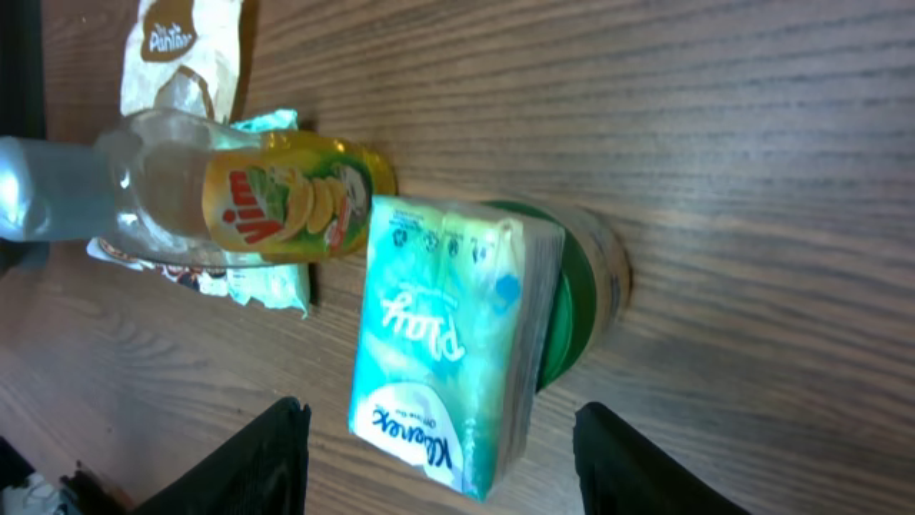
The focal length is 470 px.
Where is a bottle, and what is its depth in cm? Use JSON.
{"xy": [202, 193], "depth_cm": 16.8}
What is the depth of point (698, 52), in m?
0.181
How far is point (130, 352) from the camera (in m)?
0.443
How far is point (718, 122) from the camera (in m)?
0.179
